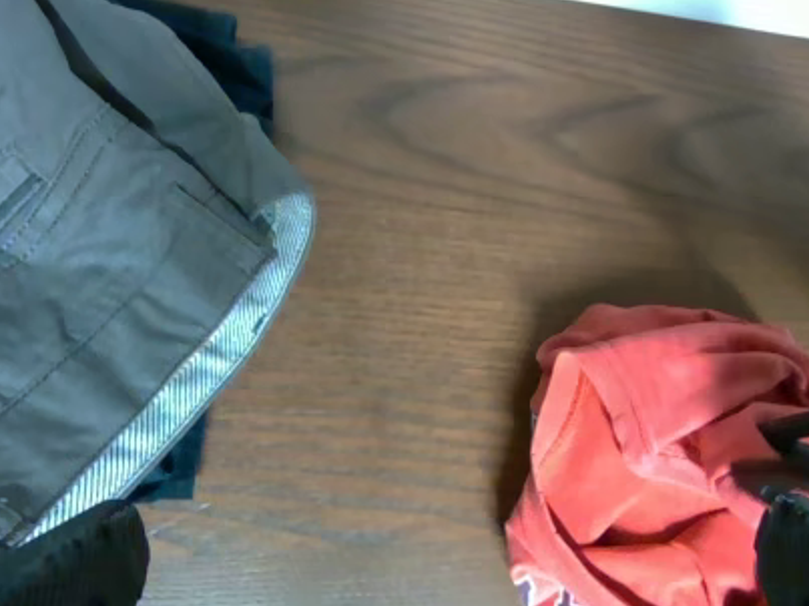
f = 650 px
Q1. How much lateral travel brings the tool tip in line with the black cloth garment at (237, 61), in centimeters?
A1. 11.7 centimeters to the left.

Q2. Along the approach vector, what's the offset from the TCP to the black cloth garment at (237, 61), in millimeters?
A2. 300 millimeters.

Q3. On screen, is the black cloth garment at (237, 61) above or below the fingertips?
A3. Above.

